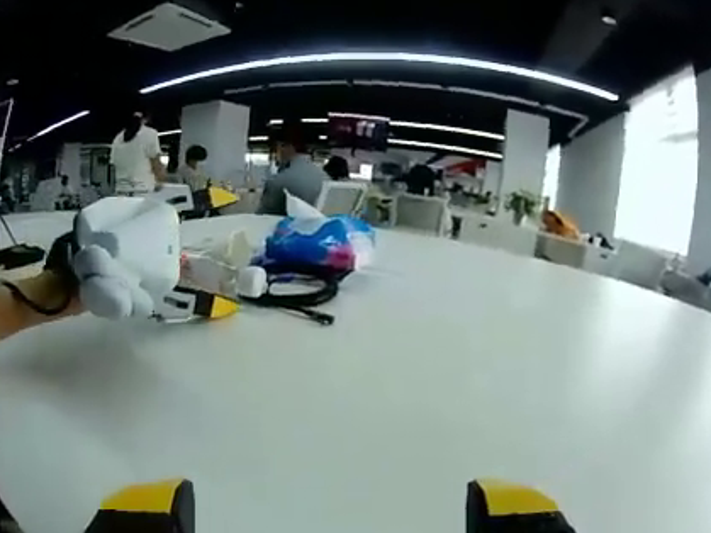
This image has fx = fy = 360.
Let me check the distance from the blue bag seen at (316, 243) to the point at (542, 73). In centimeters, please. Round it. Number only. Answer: 440
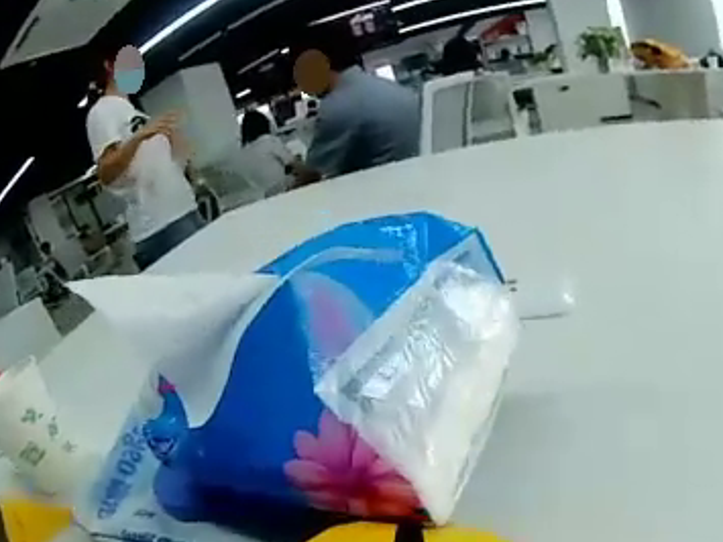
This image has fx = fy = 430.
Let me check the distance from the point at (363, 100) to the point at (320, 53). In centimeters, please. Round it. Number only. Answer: 28
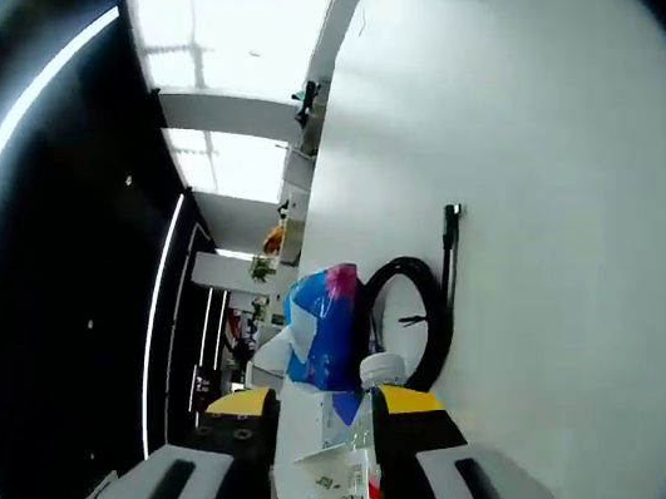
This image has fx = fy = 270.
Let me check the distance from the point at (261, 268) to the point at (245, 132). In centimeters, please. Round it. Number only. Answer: 176
